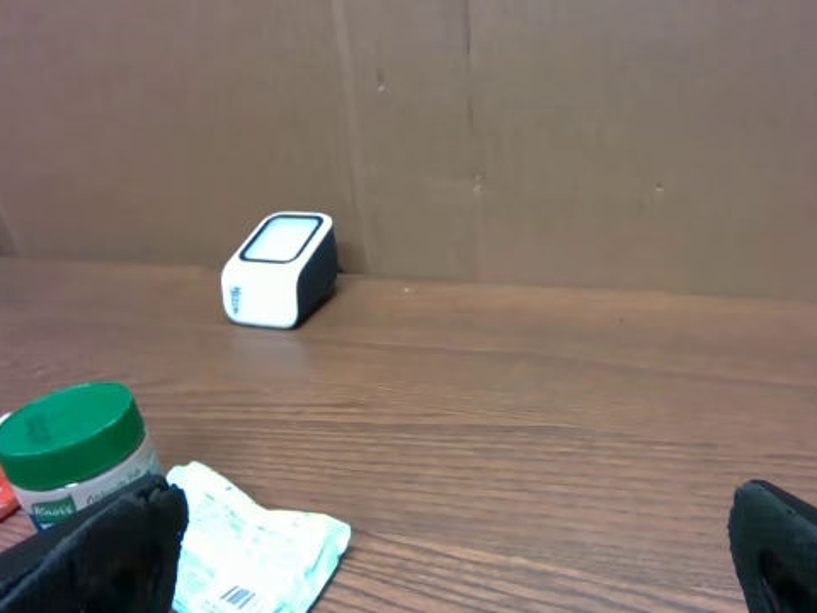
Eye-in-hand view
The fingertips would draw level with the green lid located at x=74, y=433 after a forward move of 16 cm.
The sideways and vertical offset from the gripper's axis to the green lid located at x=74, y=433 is 21 cm left and 11 cm down.
